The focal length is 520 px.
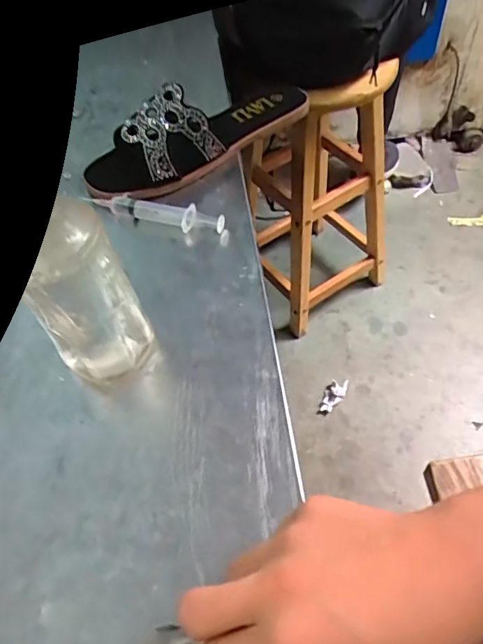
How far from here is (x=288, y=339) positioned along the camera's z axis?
129.3 cm

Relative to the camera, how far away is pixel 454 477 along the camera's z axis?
544mm

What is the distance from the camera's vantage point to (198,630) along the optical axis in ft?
0.81

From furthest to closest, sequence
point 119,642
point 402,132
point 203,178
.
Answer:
point 402,132 → point 203,178 → point 119,642

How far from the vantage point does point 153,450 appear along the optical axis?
0.35 metres

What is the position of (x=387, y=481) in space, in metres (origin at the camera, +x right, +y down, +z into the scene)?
(0.304, 0.331, 1.070)

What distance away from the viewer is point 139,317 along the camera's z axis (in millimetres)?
367

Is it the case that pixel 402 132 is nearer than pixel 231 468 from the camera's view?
No

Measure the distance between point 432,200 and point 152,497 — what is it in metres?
1.41

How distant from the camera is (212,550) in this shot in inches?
12.35

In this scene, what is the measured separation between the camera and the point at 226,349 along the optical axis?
0.40m

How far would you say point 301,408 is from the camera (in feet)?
3.92

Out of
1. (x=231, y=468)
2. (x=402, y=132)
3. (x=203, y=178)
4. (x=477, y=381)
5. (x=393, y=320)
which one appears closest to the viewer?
(x=231, y=468)

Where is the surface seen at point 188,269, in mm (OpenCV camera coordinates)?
(-46, -45, 443)

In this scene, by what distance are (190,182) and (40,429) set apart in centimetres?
26.6

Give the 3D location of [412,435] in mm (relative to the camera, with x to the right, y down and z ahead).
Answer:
(374, 248, 1125)

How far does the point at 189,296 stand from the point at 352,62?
1.932ft

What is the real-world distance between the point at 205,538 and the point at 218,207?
0.952 ft

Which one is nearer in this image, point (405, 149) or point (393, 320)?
point (393, 320)

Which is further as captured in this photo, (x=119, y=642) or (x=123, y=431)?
(x=123, y=431)

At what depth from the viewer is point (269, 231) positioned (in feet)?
4.43

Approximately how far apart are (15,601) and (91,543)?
50mm

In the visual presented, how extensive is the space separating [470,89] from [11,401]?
1401 millimetres
